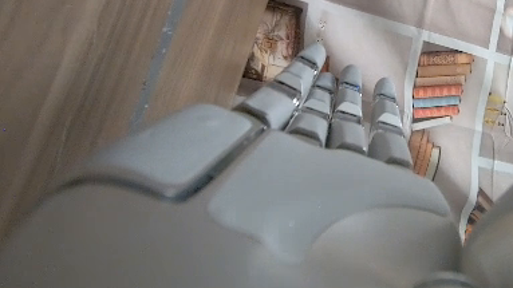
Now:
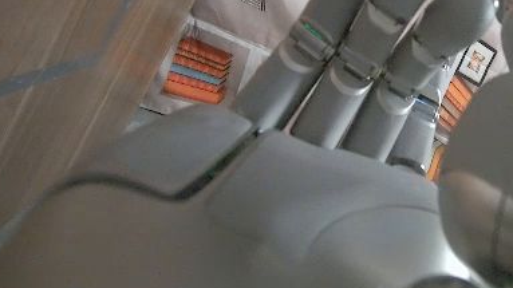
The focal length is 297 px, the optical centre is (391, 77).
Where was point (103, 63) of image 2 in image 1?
out of view
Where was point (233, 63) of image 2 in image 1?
hidden
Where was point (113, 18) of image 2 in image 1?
out of view
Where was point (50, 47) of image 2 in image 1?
out of view
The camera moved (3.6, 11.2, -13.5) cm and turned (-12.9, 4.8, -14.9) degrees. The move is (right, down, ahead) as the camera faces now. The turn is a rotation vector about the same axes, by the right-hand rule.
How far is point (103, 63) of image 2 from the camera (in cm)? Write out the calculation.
Match in image 1: out of view, so can't triangulate
Depth by eye ≈ 39.7 cm
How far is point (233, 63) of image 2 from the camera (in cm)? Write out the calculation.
Match in image 1: hidden, so can't triangulate
Depth by eye ≈ 67.2 cm
